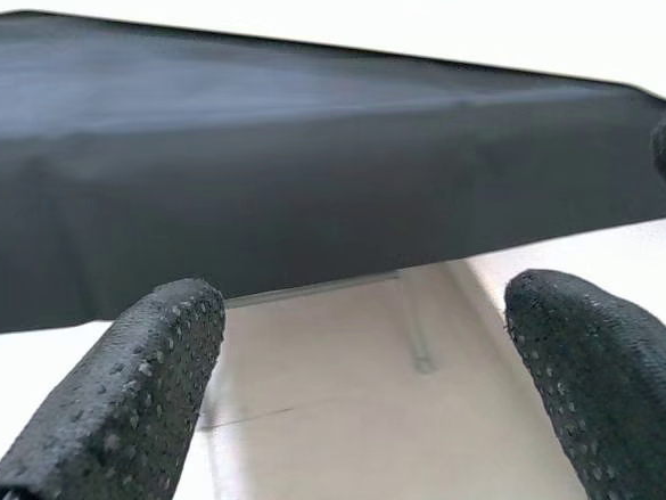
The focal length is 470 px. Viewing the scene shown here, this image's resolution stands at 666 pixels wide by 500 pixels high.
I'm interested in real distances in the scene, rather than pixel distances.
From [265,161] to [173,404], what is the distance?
7.36 inches

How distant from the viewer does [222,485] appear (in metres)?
0.78

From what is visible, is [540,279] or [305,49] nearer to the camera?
[540,279]

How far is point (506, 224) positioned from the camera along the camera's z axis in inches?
12.05

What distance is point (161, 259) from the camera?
0.25 metres

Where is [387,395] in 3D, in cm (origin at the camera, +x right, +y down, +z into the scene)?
(10.7, 28.6, 91.1)

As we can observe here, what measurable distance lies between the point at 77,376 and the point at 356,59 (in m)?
0.28

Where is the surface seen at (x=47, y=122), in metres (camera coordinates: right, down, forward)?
(-0.137, -0.061, 0.223)

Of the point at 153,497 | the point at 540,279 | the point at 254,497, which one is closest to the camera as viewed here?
the point at 153,497

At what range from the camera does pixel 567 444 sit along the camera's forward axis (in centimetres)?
8.0

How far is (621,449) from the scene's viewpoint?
0.07 m

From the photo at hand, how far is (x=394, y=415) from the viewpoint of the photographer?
885 mm

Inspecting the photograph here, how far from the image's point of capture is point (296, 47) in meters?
0.30

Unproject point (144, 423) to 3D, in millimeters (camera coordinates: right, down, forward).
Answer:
(-26, 24, 64)

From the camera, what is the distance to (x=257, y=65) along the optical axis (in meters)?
0.28

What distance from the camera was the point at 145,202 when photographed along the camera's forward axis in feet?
0.78

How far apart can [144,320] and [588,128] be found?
0.30 m

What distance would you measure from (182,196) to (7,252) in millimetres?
90

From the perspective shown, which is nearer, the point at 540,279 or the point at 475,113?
the point at 540,279

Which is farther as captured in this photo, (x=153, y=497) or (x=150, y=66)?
(x=150, y=66)

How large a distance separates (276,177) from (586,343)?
0.645ft

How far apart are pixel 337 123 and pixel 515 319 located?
0.18 m

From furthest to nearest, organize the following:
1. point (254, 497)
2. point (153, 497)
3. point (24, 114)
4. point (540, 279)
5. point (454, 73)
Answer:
point (254, 497) > point (454, 73) > point (24, 114) > point (540, 279) > point (153, 497)
